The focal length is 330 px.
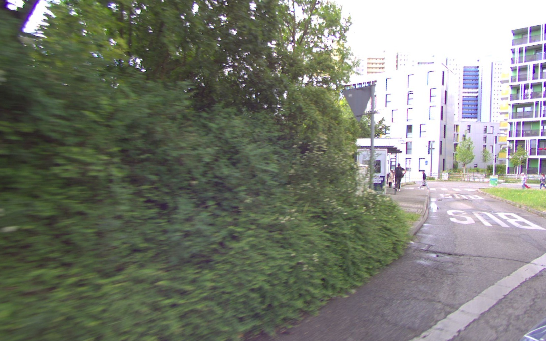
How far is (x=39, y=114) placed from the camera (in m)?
2.53

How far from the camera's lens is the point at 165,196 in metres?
3.45

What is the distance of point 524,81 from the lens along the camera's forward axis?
52.3m

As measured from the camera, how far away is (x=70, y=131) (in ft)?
10.1

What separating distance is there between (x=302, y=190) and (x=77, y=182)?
2.97 meters

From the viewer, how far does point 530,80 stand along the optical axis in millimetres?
51936

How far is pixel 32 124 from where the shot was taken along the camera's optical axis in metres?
2.64

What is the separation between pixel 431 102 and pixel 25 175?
61.1 metres

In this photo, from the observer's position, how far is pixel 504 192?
21040mm

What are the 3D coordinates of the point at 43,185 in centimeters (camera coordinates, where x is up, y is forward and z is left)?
(-11, 252, 176)

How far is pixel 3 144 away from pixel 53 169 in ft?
1.18

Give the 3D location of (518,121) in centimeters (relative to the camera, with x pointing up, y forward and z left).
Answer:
(737, 5255, -3819)

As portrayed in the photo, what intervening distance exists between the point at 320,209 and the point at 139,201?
249cm

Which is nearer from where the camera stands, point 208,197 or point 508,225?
point 208,197

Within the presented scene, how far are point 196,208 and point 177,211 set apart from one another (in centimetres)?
24

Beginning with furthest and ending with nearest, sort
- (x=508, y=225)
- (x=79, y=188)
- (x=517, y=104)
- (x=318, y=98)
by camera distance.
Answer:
(x=517, y=104) > (x=508, y=225) > (x=318, y=98) > (x=79, y=188)

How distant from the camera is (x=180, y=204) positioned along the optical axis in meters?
3.32

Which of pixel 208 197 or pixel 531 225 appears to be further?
pixel 531 225

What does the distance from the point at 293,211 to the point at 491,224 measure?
7754mm

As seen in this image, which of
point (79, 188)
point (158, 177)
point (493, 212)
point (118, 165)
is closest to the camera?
point (79, 188)

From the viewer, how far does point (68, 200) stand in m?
2.56

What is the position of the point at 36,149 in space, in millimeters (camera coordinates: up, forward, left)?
(156, 2544, 1832)

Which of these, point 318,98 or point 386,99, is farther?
point 386,99
